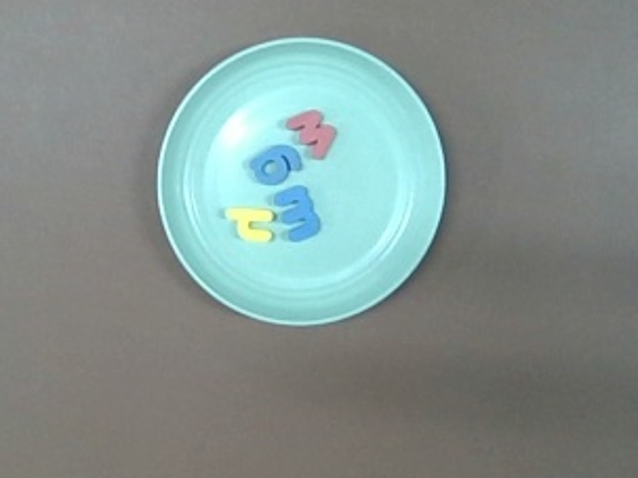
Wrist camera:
> For a two-finger grasp, how wide is the blue plate?
a: 35 inches
b: 4 inches
c: 17 inches
d: 8 inches
d
